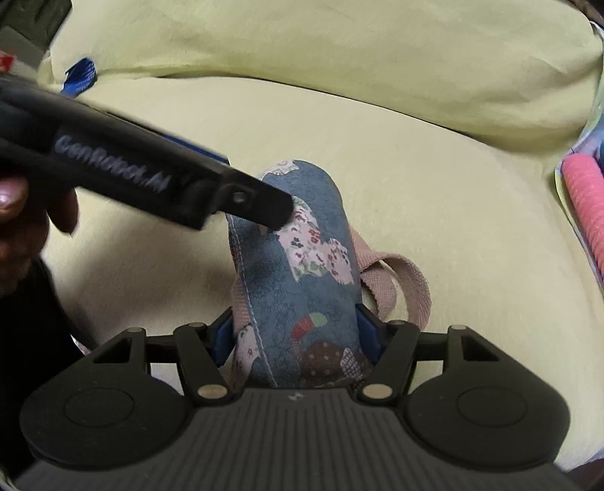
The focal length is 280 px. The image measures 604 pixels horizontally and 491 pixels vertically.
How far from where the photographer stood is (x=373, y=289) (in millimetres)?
159

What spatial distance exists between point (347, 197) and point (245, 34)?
0.42m

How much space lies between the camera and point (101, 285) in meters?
0.17

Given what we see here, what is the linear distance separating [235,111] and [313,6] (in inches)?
9.59

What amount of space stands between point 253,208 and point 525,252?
287mm

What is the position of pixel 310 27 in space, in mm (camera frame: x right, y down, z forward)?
(10, -388, 379)

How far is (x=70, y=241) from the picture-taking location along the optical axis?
0.19m

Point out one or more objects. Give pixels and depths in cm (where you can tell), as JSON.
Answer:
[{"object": "pink webbing handle", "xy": [400, 279]}, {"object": "shopping bag", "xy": [302, 272], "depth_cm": 10.7}]

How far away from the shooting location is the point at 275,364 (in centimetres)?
9.3

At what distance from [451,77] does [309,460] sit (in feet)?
1.74

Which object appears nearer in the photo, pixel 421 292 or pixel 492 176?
pixel 421 292

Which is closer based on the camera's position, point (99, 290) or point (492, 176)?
point (99, 290)

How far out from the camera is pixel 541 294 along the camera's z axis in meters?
0.20

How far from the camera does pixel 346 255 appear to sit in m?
0.12

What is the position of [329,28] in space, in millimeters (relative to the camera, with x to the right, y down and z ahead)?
(44, -380, 374)

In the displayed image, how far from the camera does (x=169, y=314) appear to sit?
0.528 feet

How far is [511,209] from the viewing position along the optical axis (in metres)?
0.28

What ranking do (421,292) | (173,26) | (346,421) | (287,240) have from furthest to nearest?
(173,26), (421,292), (287,240), (346,421)
